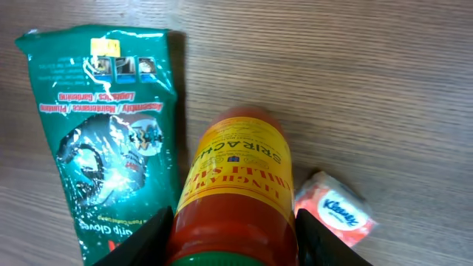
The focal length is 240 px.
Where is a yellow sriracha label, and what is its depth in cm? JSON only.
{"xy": [242, 165], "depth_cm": 10.0}
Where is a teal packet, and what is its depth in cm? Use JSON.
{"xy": [100, 74], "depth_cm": 18.3}
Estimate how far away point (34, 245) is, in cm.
30.1
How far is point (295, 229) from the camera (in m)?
0.09
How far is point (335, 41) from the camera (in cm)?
16.5
